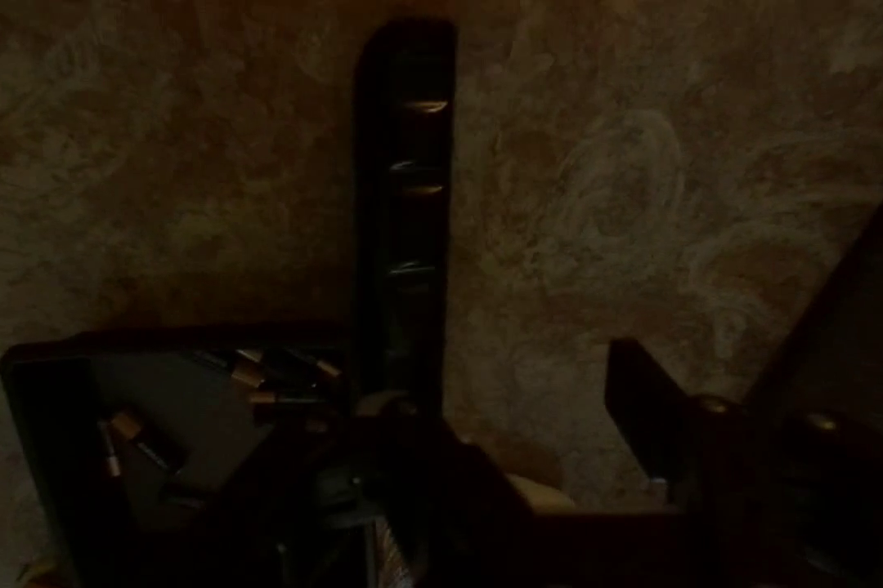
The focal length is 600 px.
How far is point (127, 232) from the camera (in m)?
0.314
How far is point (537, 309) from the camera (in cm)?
33.8
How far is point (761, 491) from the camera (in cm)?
9.1
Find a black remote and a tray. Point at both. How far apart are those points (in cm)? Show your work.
Black remote: at (407, 220), depth ≈ 27.7 cm
Tray: at (60, 432), depth ≈ 31.7 cm
Difference in the image plane ≈ 21.3 cm
Depth difference = 31.7 − 27.7 = 4.0 cm
Total distance = √(difference in the image plane² + depth difference²) = √(21.3² + 4.0²) = 21.7 cm
